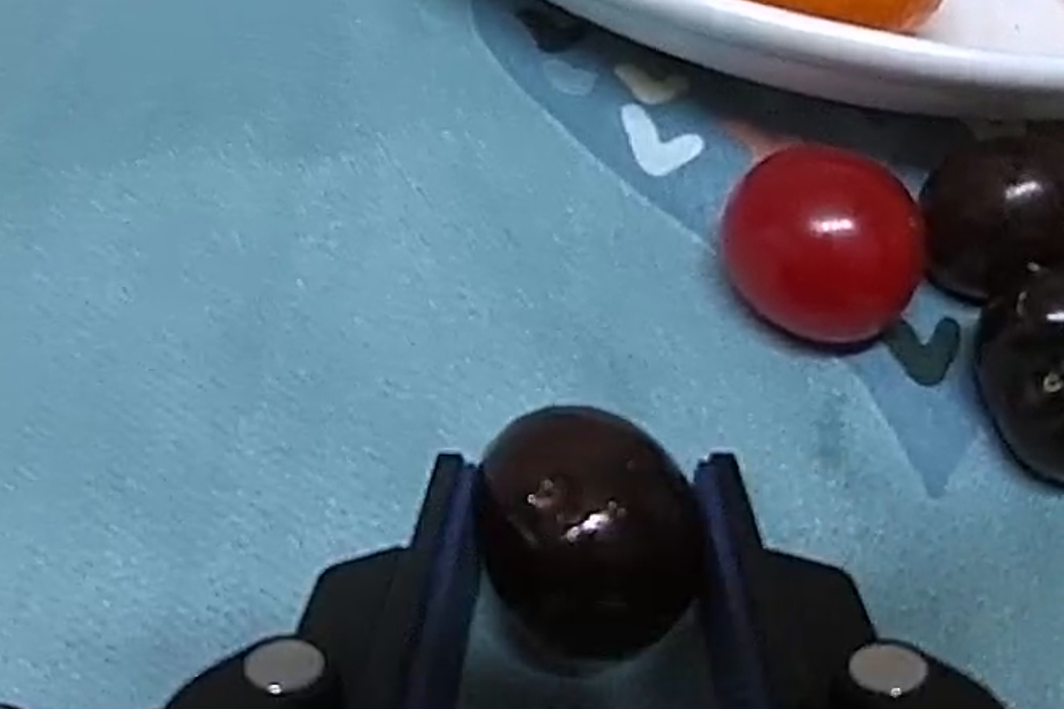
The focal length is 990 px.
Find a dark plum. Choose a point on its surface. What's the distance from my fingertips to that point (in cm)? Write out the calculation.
Where the fingertips would meet: at (577, 486), depth ~ 13.1 cm
Dark plum: at (584, 551), depth ~ 10.4 cm
Forward = object depth - fingertip depth = 10.4 - 13.1 = -2.7 cm
Right of the fingertips ~ 0.1 cm
Down from the fingertips ~ 0.0 cm
Total distance = sqrt(forward**2 + right**2 + down**2) = sqrt((-2.7)**2 + 0.1**2 + 0.0**2) = 2.7 cm
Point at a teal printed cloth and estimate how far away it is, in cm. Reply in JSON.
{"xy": [16, 207], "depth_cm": 16.4}
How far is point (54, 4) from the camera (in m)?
0.204
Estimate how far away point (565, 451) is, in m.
0.111
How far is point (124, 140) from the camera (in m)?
0.175
